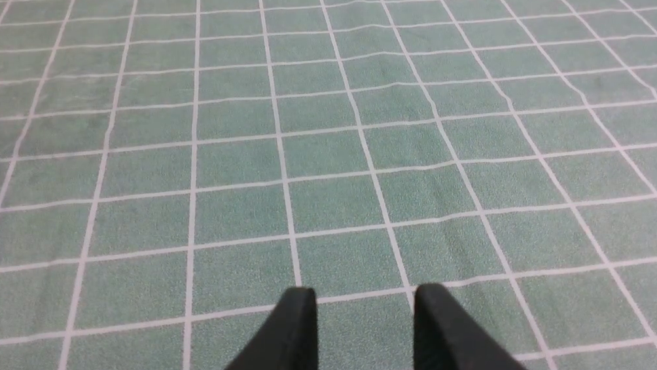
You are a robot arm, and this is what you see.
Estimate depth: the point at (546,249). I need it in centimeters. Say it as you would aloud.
Twenty-eight centimetres.
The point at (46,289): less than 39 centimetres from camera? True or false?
True.
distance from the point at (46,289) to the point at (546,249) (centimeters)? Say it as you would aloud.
Twenty-three centimetres.
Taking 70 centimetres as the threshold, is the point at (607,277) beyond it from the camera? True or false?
False.
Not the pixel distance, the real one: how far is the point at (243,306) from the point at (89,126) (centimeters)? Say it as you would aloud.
Seventeen centimetres.
